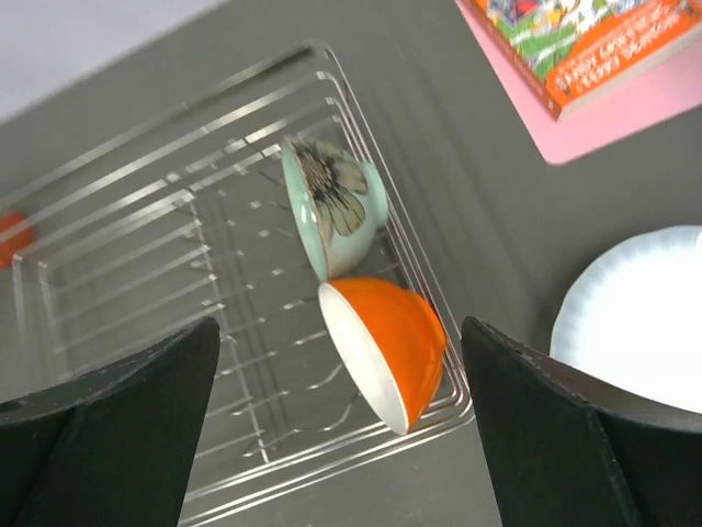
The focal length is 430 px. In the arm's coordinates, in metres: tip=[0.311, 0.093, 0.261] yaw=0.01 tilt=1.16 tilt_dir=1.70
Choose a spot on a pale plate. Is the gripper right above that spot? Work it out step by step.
Pale plate: at (627, 323)
Spot straight below the gripper: (393, 351)
Offset right in the picture ≈ 0.165 m
Offset up in the picture ≈ 0.026 m
Picture right, in the arm's axes = (cos(yaw), sin(yaw)) = (cos(0.01), sin(0.01)) = (1.000, 0.010)
Picture up, in the arm's axes = (-sin(yaw), cos(yaw)) = (-0.010, 1.000)
Move = offset right * picture right + offset up * picture up = 0.165 * (1.000, 0.010) + 0.026 * (-0.010, 1.000) = (0.165, 0.028) m
New position = tip + move = (0.311, 0.093) + (0.165, 0.028) = (0.476, 0.121) m
Distance to move = sqrt(0.165^2 + 0.028^2) = 0.167 m
Lined up (within 0.02 m)? 0.167 >= 0.02, so no
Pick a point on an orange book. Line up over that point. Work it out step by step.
Orange book: at (574, 48)
Spot straight below the gripper: (393, 351)
Offset right in the picture ≈ 0.155 m
Offset up in the picture ≈ 0.268 m
Picture right, in the arm's axes = (cos(yaw), sin(yaw)) = (cos(0.01), sin(0.01)) = (1.000, 0.010)
Picture up, in the arm's axes = (-sin(yaw), cos(yaw)) = (-0.010, 1.000)
Move = offset right * picture right + offset up * picture up = 0.155 * (1.000, 0.010) + 0.268 * (-0.010, 1.000) = (0.152, 0.270) m
New position = tip + move = (0.311, 0.093) + (0.152, 0.270) = (0.463, 0.363) m
Distance to move = sqrt(0.152^2 + 0.270^2) = 0.310 m
Lined up already (within 0.02 m)? 0.310 >= 0.02, so no
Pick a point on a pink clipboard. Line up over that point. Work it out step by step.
Pink clipboard: at (669, 90)
Spot straight below the gripper: (393, 351)
Offset right in the picture ≈ 0.233 m
Offset up in the picture ≈ 0.231 m
Picture right, in the arm's axes = (cos(yaw), sin(yaw)) = (cos(0.01), sin(0.01)) = (1.000, 0.010)
Picture up, in the arm's axes = (-sin(yaw), cos(yaw)) = (-0.010, 1.000)
Move = offset right * picture right + offset up * picture up = 0.233 * (1.000, 0.010) + 0.231 * (-0.010, 1.000) = (0.231, 0.233) m
New position = tip + move = (0.311, 0.093) + (0.231, 0.233) = (0.542, 0.326) m
Distance to move = sqrt(0.231^2 + 0.233^2) = 0.328 m
Lined up already (within 0.02 m)? 0.328 >= 0.02, so no
